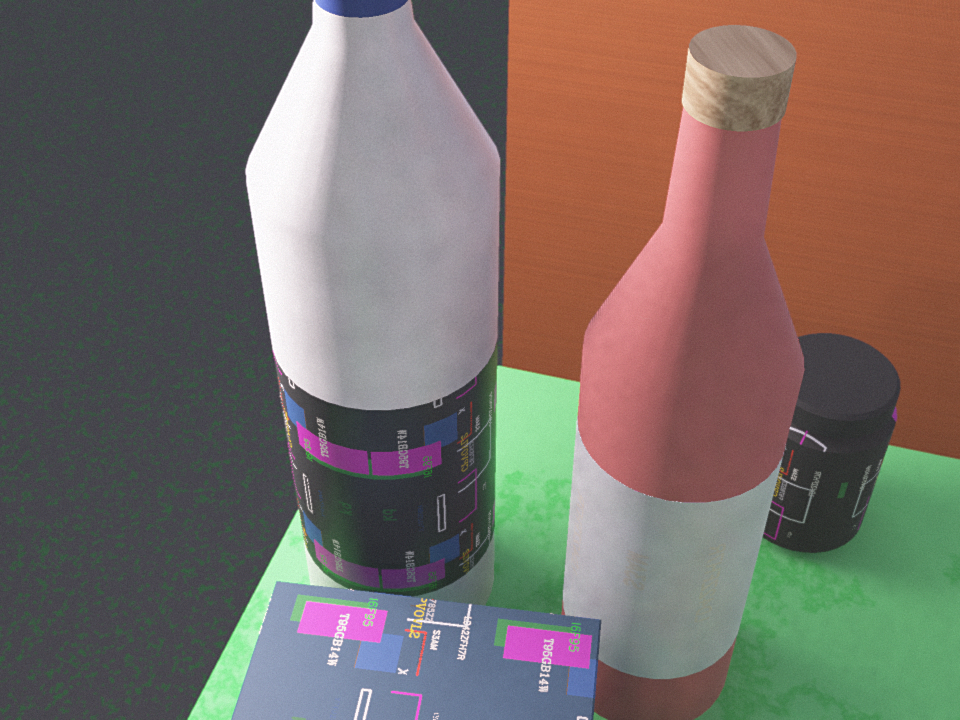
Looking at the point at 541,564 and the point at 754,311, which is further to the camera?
the point at 541,564

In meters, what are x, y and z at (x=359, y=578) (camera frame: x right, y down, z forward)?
(-0.051, 0.093, 0.512)

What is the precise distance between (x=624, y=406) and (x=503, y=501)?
0.223m

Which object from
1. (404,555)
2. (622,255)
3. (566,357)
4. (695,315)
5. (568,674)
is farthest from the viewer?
(566,357)

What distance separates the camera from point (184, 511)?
1681 millimetres

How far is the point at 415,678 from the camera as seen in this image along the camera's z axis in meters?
0.445

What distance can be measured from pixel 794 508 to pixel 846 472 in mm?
33

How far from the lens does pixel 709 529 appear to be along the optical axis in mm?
425

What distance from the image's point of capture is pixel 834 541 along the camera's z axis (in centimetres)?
57.5

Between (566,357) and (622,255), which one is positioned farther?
(566,357)

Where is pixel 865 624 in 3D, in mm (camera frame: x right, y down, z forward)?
(178, 122, 555)

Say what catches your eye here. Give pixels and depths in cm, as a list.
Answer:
- jar [833,444]: 53.0 cm

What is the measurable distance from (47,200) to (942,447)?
1733mm

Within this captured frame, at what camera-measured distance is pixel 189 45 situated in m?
2.651

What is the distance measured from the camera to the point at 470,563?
0.525m

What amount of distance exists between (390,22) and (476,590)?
0.273 meters

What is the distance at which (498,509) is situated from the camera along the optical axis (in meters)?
0.606

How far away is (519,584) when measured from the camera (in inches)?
22.51
